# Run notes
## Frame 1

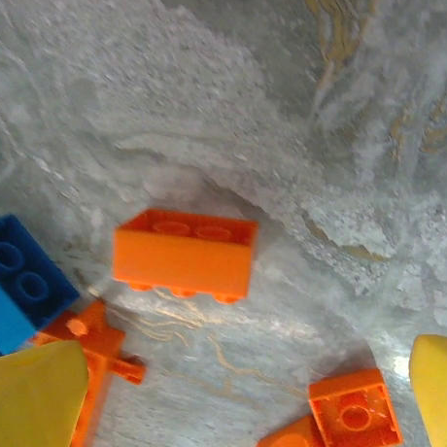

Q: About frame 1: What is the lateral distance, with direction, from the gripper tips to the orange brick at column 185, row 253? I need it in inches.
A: That's 0.8 inches to the left.
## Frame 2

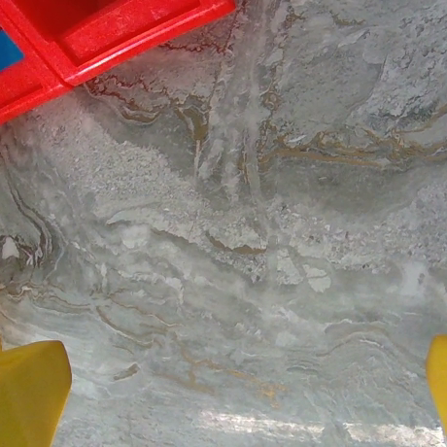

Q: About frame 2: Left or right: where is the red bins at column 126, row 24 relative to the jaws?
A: Easy: left.
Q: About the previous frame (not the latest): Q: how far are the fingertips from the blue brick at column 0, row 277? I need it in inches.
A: I'd put it at 4.4 inches.
